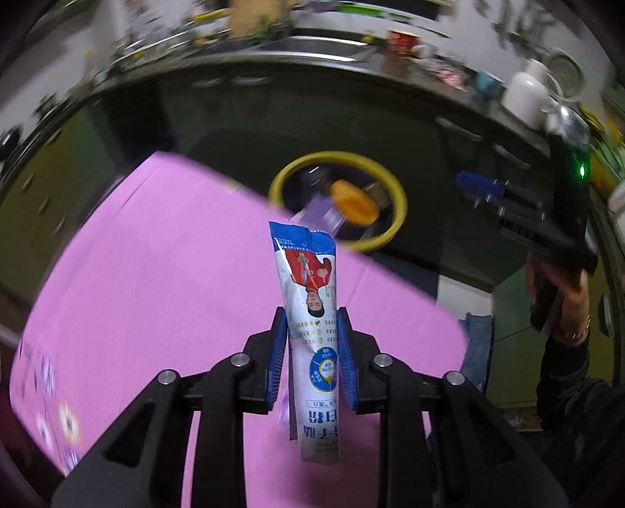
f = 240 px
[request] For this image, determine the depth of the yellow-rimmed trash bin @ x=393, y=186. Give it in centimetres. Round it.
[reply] I'd estimate 42 cm.
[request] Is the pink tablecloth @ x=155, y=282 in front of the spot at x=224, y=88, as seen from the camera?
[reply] yes
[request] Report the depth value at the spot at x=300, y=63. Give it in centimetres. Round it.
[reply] Around 49 cm.
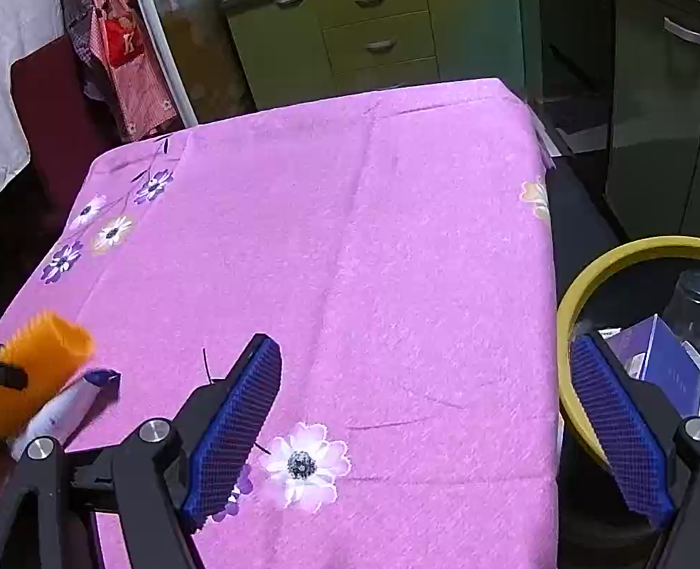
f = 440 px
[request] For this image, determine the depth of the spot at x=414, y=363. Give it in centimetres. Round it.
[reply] I'd estimate 25 cm.
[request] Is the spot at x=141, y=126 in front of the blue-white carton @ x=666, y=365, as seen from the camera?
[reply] no
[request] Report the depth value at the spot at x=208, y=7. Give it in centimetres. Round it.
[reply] Around 148 cm.
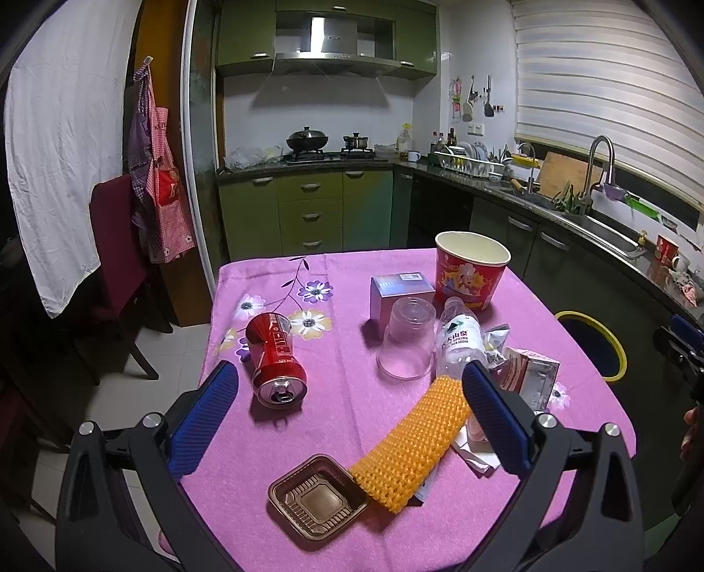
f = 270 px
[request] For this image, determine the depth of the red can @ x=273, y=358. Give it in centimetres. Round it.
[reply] I'd estimate 28 cm.
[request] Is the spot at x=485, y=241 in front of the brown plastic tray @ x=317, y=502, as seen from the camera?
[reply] no
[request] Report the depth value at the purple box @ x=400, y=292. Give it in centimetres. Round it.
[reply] Around 34 cm.
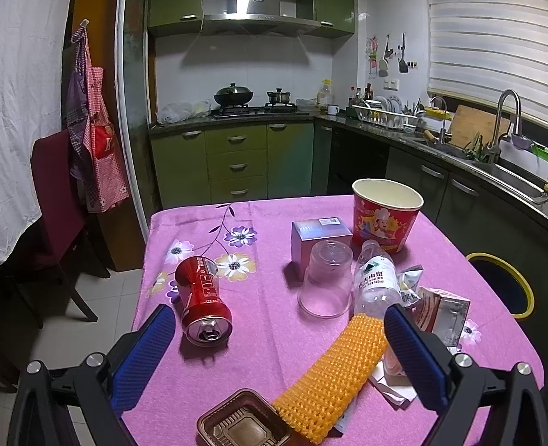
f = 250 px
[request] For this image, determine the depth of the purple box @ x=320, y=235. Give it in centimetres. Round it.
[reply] I'd estimate 35 cm.
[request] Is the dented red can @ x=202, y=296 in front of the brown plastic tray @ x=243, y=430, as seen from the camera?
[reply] no
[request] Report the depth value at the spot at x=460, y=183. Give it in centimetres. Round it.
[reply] Around 77 cm.
